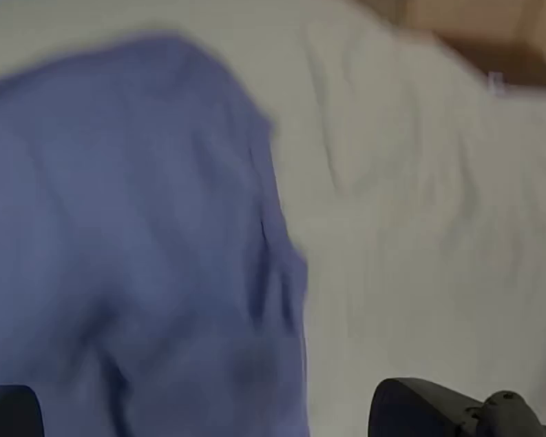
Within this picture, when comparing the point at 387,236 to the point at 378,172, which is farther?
the point at 378,172

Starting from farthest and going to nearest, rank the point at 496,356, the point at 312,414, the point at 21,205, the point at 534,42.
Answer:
the point at 534,42 > the point at 21,205 > the point at 496,356 > the point at 312,414

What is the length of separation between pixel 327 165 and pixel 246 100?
0.116 meters

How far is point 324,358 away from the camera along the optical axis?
8.89 inches

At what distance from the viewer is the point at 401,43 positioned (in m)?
0.534

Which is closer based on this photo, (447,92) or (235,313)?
(235,313)

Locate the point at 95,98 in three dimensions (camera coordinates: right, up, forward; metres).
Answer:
(-0.181, 0.124, 0.362)

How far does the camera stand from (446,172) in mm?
344

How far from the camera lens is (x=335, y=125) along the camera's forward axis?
373 mm

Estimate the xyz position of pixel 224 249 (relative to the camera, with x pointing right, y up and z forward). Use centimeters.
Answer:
(-3.3, -2.1, 26.8)

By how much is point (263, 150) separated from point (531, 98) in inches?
16.58

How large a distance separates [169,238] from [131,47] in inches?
10.95

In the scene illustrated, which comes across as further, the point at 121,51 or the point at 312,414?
the point at 121,51

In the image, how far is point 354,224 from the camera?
295 millimetres

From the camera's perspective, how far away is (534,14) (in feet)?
1.851

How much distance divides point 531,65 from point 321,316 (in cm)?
63.0

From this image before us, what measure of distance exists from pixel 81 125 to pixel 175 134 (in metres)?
0.096

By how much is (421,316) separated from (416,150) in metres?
0.175

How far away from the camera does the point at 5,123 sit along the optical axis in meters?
0.334

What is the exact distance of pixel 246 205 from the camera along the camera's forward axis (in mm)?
295

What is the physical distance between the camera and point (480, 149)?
1.226 feet

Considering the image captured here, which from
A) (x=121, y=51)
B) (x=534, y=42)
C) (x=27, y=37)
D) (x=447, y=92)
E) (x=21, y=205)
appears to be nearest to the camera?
(x=21, y=205)

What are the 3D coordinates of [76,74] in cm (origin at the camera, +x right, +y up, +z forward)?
(-21.9, 16.4, 38.4)
